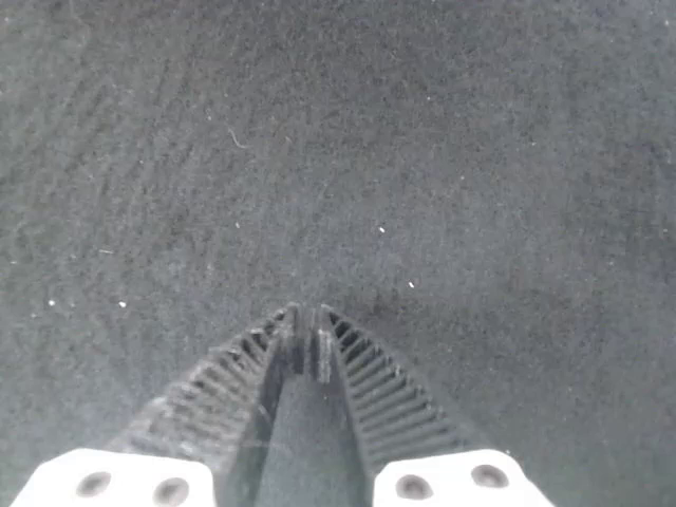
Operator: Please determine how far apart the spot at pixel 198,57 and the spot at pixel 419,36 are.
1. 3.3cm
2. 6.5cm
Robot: 2
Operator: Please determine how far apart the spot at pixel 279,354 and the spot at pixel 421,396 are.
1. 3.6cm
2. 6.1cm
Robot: 1
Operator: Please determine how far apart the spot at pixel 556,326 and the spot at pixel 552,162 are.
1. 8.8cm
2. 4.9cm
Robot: 2
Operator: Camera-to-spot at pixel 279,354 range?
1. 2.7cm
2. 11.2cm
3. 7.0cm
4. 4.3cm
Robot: 2
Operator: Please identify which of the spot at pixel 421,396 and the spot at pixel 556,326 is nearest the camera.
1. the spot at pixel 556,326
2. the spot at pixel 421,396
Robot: 2
